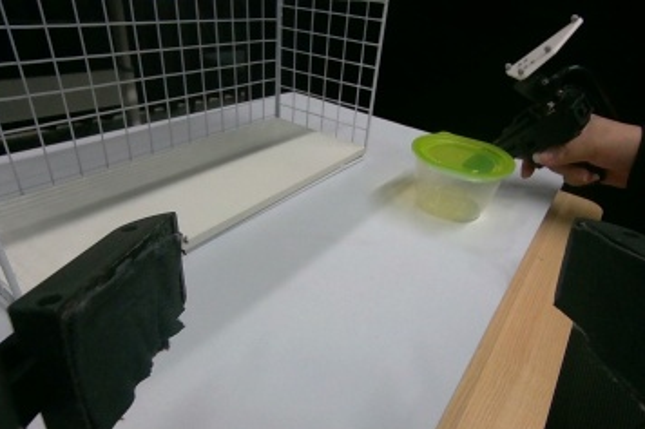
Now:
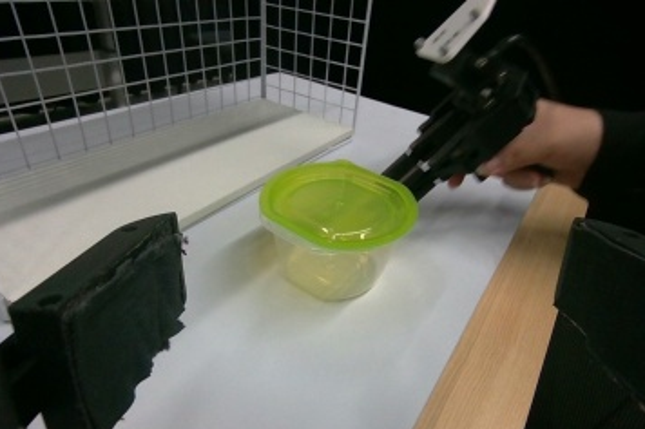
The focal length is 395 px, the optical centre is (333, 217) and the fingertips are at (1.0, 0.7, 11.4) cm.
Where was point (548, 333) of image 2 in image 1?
[566, 337]
